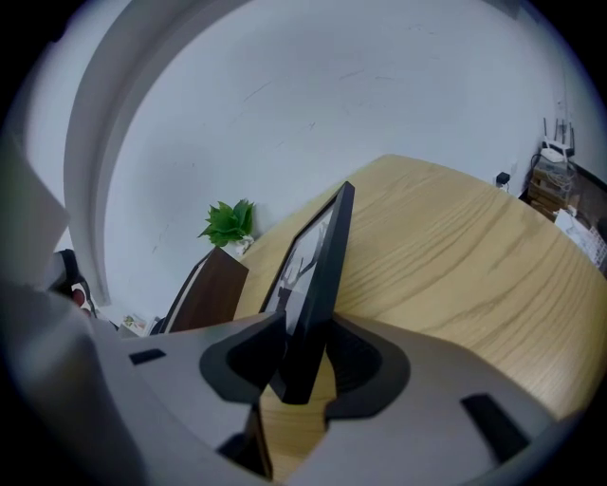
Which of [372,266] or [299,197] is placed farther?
[299,197]

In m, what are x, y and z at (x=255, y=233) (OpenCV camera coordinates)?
(-0.162, -0.031, 0.457)

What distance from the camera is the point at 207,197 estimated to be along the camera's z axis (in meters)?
0.38

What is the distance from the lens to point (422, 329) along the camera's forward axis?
3.36 inches

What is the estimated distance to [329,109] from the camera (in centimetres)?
27.0

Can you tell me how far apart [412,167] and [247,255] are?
1.534 feet

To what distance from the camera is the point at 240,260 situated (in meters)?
0.41

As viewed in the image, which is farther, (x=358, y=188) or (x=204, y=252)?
(x=204, y=252)

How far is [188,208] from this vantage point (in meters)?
0.39

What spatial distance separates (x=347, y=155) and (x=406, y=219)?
267 millimetres

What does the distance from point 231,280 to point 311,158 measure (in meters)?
0.35

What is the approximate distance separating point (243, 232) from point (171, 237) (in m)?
0.35

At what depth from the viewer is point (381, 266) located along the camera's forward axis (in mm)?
147

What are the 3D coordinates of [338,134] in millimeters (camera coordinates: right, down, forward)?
(84, -273, 306)

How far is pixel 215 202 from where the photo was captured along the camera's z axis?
1.271 feet

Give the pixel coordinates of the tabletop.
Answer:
(456, 255)

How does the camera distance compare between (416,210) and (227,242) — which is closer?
(416,210)

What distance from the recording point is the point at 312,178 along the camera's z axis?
14.63 inches
